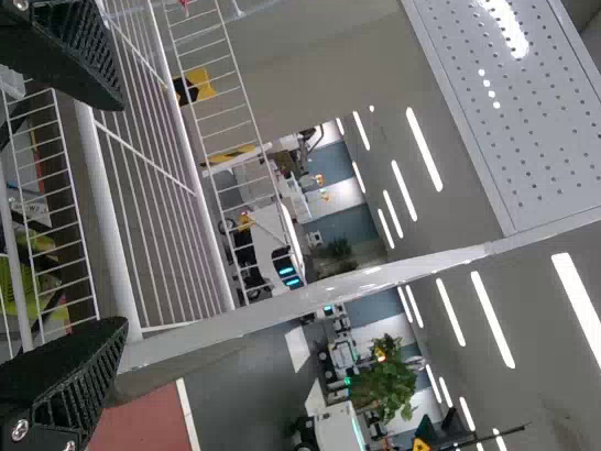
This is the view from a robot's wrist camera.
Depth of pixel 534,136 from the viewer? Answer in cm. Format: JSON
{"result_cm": 53.4}
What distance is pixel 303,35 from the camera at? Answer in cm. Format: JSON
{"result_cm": 169.2}
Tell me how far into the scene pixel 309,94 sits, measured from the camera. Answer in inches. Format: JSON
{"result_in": 81.3}
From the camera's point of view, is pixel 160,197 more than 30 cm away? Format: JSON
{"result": true}
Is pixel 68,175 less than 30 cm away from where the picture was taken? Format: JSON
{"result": false}
